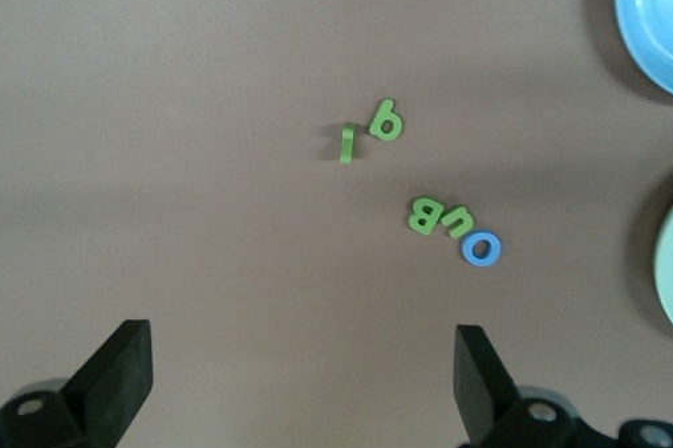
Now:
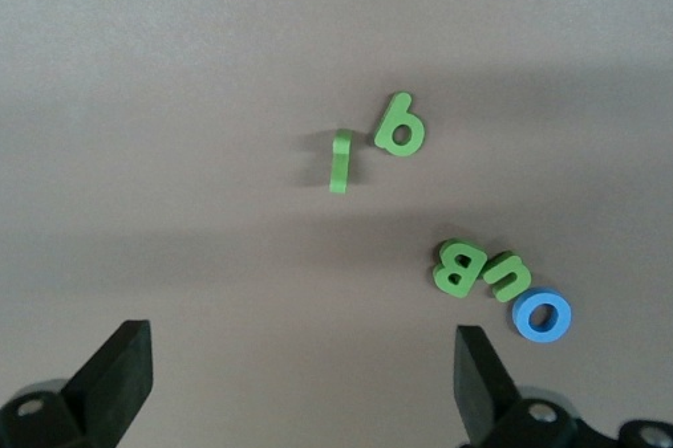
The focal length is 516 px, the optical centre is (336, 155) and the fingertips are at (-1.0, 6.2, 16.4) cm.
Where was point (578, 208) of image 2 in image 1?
[505, 176]
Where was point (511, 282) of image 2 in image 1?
[460, 225]
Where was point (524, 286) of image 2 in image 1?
[469, 228]
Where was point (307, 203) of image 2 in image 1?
[324, 171]
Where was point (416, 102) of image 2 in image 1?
[396, 105]
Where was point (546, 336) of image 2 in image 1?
[484, 261]
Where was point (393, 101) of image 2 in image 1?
[382, 104]
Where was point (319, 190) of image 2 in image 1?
[333, 162]
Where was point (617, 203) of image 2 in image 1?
[532, 172]
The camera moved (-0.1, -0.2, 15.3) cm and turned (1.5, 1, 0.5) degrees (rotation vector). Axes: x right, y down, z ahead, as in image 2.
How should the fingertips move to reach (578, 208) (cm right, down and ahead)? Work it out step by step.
Same point in image 1: (505, 176)
Lens distortion: small
Corrected for the turn = (505, 176) rotated by (-1.5, -1, -0.5) degrees = (496, 188)
Parallax in x = 496 - 578 = -82 px
Pixels from centre = 496 - 336 = 160 px
Depth = (focal length * move right - pixels from centre * move ahead) / parallax = (516 * (-0.1) - 160 * 15.3) / (-82) = (-51.6 - 2448) / (-82) = -2499.6 / (-82) = 30.5 cm
Right of the camera = (x - centre x) * depth / focal length = (578 - 336) * 30.5 / 516 = 14.3 cm
Down from the camera = (y - centre y) * depth / focal length = (208 - 155) * 30.5 / 516 = 3.1 cm
From the fingertips = (right, down, depth) - fingertips = (14.3, 3.1, 30.5) - (-1.0, 6.2, 16.4) = (15.3, -3.1, 14.1) cm
Between the fingers? no
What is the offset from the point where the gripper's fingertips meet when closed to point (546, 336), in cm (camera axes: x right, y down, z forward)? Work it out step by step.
Same point in image 1: (484, 261)
Lens distortion: small
Corrected for the turn = (484, 261) rotated by (-1.5, -1, -0.5) degrees = (476, 273)
Parallax in x = 476 - 546 = -70 px
Pixels from centre = 476 - 336 = 140 px
Depth = (focal length * move right - pixels from centre * move ahead) / parallax = (516 * (-0.1) - 140 * 15.3) / (-70) = (-51.6 - 2142) / (-70) = -2193.6 / (-70) = 31.3 cm
Right of the camera: about 12.9 cm
Down from the camera: about 11.1 cm
From the fingertips = (right, down, depth) - fingertips = (12.9, 11.1, 31.3) - (-1.0, 6.2, 16.4) = (13.9, 4.9, 14.9) cm
Between the fingers? no
